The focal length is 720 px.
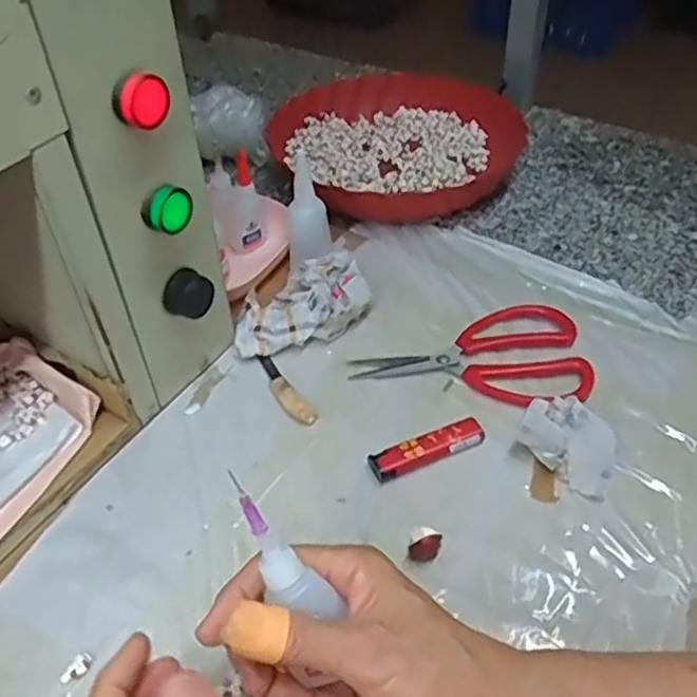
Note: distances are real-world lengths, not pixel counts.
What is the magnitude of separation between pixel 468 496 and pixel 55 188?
0.289 m

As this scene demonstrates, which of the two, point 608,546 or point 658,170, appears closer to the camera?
point 608,546

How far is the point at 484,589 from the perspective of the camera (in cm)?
39.8

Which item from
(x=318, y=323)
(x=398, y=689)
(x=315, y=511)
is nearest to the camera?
(x=398, y=689)

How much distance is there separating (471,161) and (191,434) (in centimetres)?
43.1

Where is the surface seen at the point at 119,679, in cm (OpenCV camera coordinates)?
(-9.1, 13.2, 28.7)

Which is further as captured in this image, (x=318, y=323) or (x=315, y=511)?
(x=318, y=323)

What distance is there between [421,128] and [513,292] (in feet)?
0.963

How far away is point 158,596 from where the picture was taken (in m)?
0.402

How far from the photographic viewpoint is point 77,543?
0.426 metres

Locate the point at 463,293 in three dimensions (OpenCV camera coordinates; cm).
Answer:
(9.4, -4.5, 58.7)

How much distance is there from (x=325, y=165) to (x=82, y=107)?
1.285 feet

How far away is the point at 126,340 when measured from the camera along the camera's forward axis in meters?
0.448

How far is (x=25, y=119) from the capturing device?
33.6cm

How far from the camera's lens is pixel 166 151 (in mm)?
418

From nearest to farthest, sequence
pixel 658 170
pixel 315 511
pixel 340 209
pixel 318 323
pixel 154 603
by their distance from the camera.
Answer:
pixel 154 603 < pixel 315 511 < pixel 318 323 < pixel 340 209 < pixel 658 170

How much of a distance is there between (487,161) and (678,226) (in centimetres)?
19.7

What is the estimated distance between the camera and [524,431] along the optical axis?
445mm

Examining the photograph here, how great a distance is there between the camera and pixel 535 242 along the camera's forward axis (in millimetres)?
652

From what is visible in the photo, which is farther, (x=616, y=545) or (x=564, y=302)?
(x=564, y=302)

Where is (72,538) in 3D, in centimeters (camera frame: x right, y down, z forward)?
(-16.5, 11.3, 43.0)

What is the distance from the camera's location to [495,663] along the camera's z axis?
29.3 centimetres

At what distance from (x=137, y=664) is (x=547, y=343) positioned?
1.172 ft
